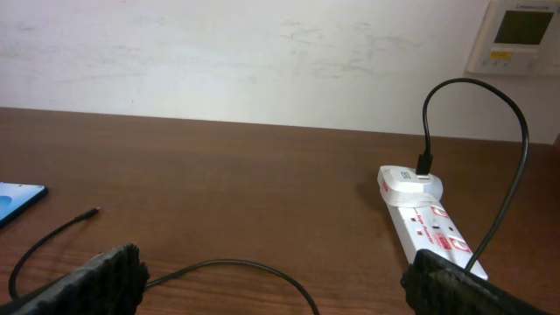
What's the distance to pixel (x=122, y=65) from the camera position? 0.586 meters
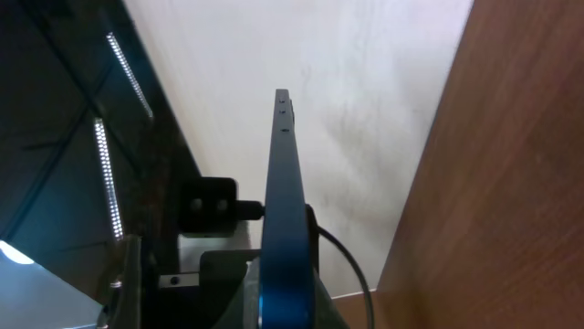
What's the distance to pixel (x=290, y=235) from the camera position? 0.075 meters
